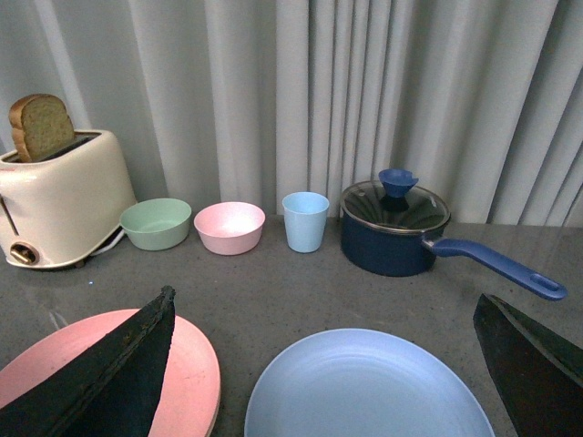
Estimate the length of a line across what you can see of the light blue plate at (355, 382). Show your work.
Actual span ≈ 20.7 cm
Edges: (257, 382), (463, 382)
Span in pixels = 463 − 257 = 206 px
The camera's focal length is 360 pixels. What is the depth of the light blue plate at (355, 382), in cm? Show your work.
Depth = focal length × actual span / span in pixels = 360 × 20.7 / 206 = 36.2 cm
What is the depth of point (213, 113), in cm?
62.8
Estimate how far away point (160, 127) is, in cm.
62.9
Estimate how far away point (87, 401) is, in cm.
6.3
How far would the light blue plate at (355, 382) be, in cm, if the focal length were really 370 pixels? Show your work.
Depth = focal length × actual span / span in pixels = 370 × 20.7 / 206 = 37.2 cm
